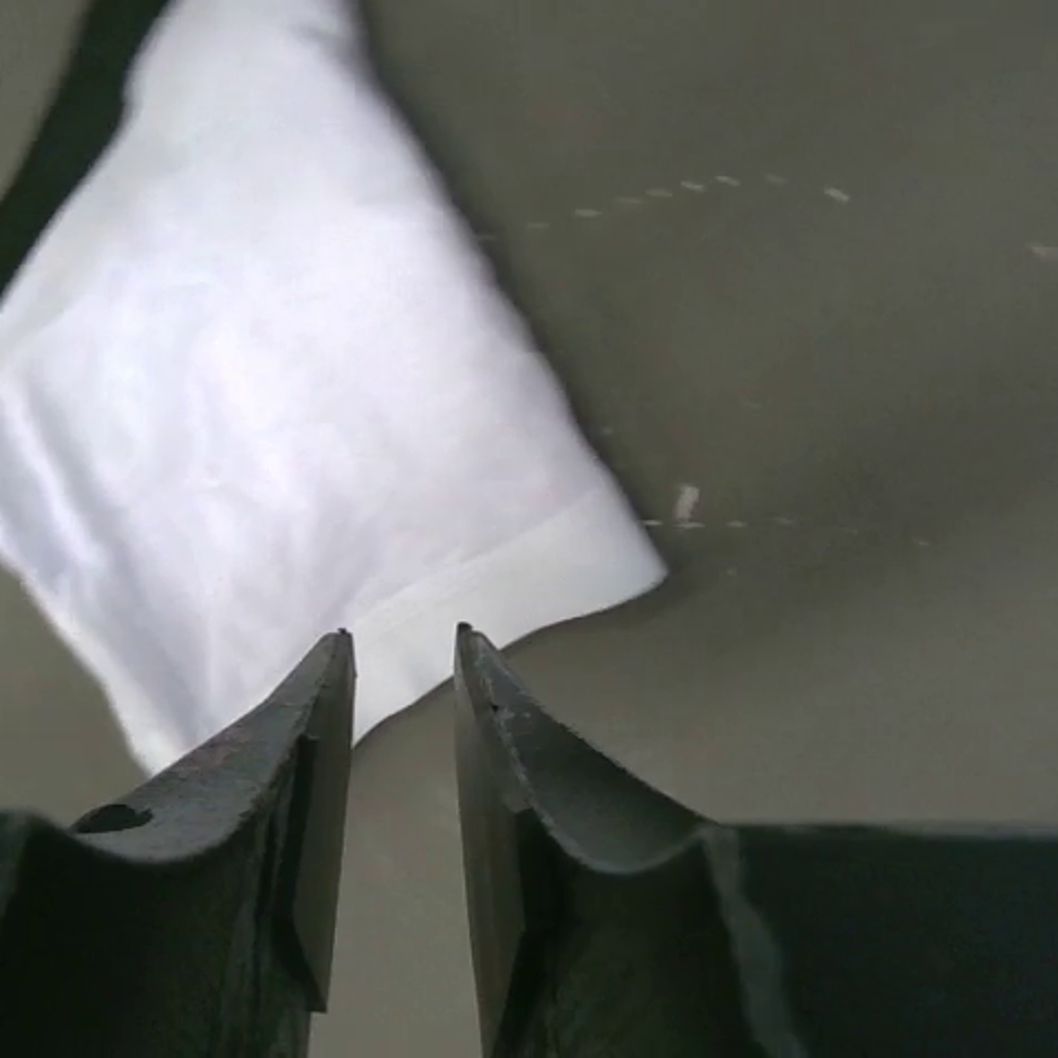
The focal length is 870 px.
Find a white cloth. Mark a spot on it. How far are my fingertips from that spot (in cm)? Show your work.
Where the fingertips would meet: at (403, 653), depth ≈ 14.9 cm
White cloth: at (252, 417), depth ≈ 24.5 cm
Forward = object depth - fingertip depth = 24.5 - 14.9 = 9.6 cm
Right of the fingertips ≈ -4.5 cm
Down from the fingertips ≈ -5.4 cm
Straight-line distance = √(forward² + right² + down²) = √(9.6² + (-4.5)² + (-5.4)²) = 11.9 cm
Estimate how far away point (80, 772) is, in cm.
28.9
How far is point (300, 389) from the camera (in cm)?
23.7
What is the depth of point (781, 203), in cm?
22.4
